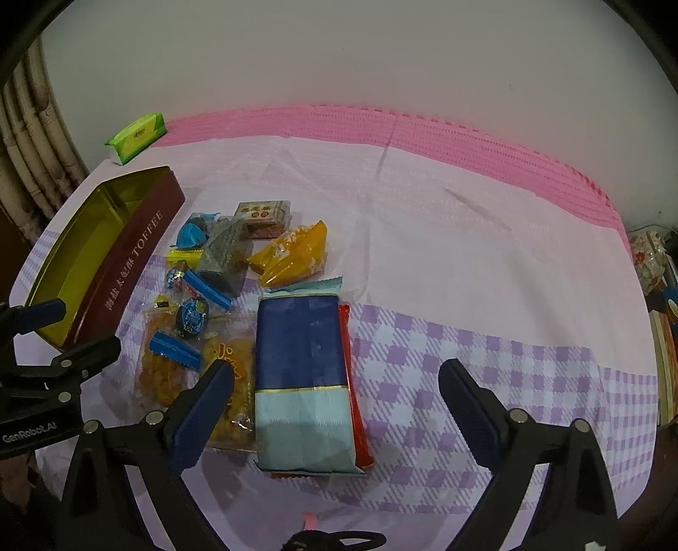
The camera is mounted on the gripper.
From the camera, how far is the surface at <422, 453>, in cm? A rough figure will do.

It's roughly 13 centimetres from the lens.

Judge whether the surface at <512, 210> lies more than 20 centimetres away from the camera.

Yes.

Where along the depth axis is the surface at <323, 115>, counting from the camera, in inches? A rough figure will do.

It's about 15 inches away.

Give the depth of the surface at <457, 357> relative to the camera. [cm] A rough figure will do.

The camera is 17 centimetres from the surface at <457, 357>.

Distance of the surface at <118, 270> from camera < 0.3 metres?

Yes.

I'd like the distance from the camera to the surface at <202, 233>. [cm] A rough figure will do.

Its depth is about 22 centimetres.

